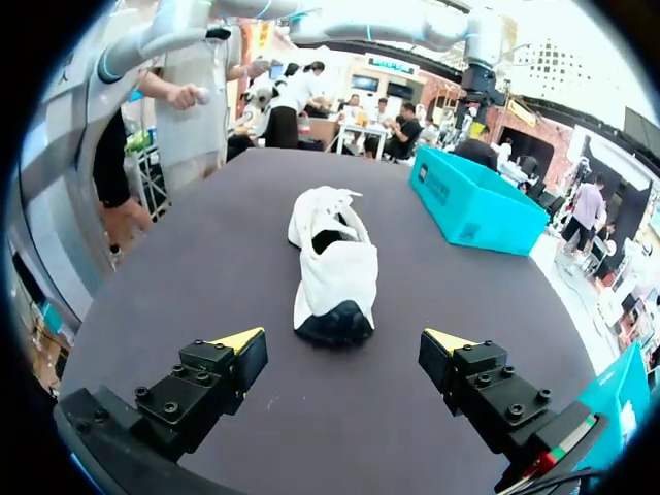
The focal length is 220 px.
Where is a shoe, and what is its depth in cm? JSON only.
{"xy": [335, 296], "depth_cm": 18.5}
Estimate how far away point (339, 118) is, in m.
2.393
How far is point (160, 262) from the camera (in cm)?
26.4
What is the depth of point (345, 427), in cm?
15.5
